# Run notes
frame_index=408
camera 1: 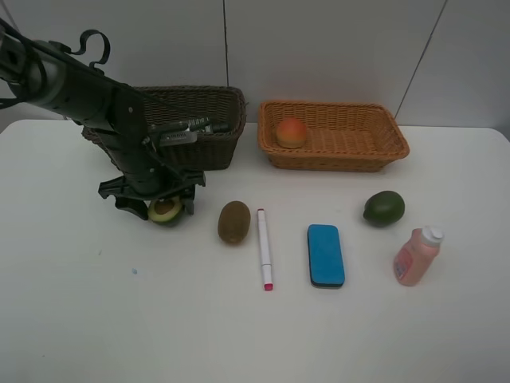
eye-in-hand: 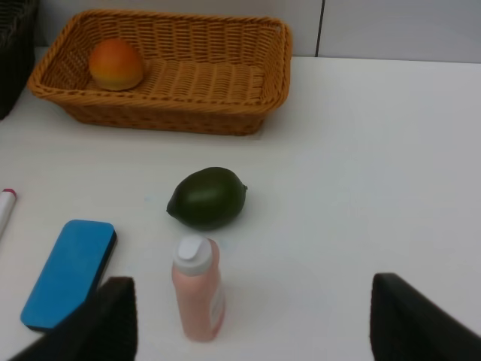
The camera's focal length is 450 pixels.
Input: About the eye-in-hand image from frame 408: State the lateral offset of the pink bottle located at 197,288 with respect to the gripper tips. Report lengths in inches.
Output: 1.3 inches to the left
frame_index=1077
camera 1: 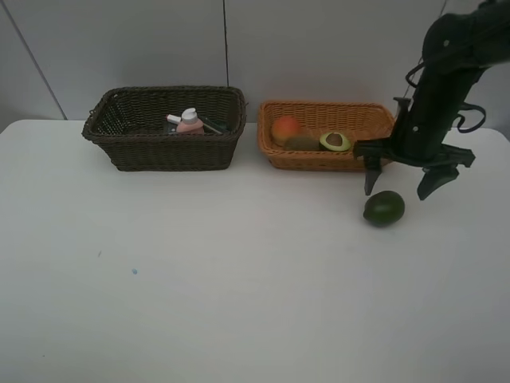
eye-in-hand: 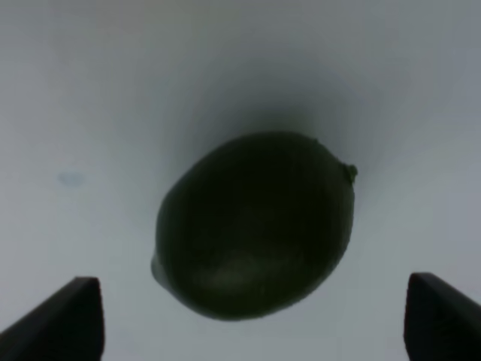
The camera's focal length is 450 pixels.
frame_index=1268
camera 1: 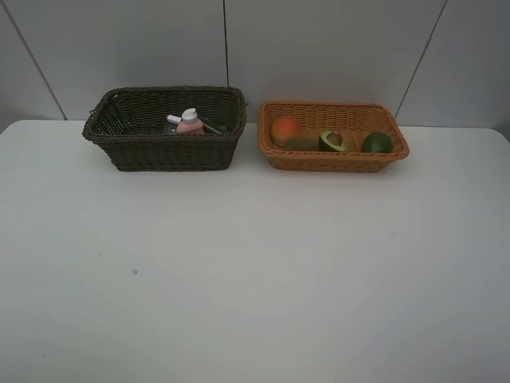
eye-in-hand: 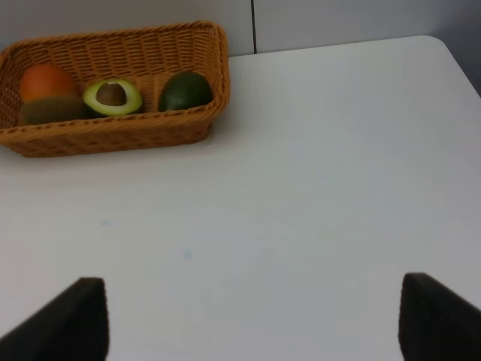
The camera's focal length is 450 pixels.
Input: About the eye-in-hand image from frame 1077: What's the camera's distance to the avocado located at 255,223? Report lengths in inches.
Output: about 5.5 inches
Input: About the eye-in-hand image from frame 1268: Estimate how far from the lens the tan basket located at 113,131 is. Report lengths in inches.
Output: about 18.8 inches
